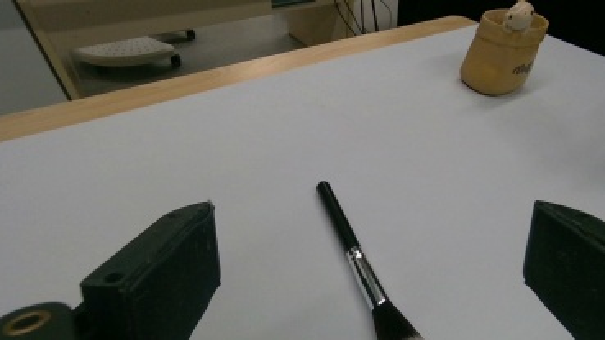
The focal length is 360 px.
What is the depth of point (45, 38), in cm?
110.7
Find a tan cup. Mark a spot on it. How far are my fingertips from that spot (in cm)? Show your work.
Where the fingertips would meet: pixel (365, 220), depth ≈ 11.4 cm
Tan cup: pixel (502, 53), depth ≈ 39.7 cm
Forward = object depth − fingertip depth = 39.7 − 11.4 = 28.3 cm
Right of the fingertips ≈ 17.8 cm
Down from the fingertips ≈ -16.8 cm
Straight-line distance = √(forward² + right² + down²) = √(28.3² + 17.8² + (-16.8)²) = 37.4 cm
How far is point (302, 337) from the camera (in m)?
0.21
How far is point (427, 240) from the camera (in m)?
0.27
